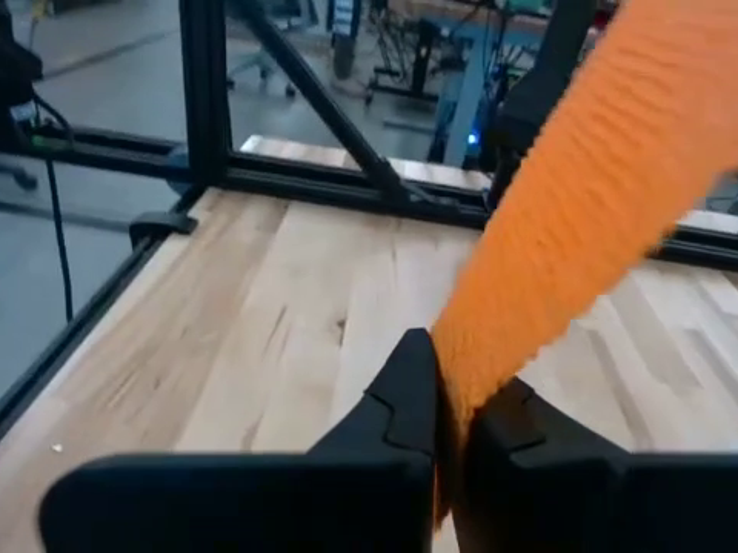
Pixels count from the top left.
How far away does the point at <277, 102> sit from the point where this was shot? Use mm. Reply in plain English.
That's 3056 mm.
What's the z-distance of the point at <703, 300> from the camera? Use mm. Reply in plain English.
I'd estimate 525 mm.
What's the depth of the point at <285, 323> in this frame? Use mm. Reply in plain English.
That's 411 mm.
